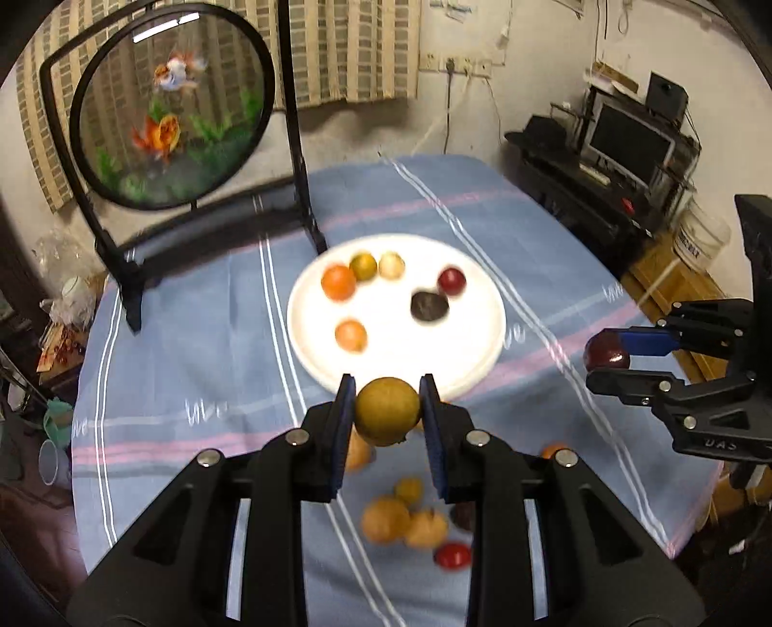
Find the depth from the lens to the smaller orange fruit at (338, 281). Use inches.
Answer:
13.9
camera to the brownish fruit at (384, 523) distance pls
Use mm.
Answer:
194
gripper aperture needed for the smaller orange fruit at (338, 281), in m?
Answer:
0.044
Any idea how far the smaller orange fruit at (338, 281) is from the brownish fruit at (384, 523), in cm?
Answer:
26.7
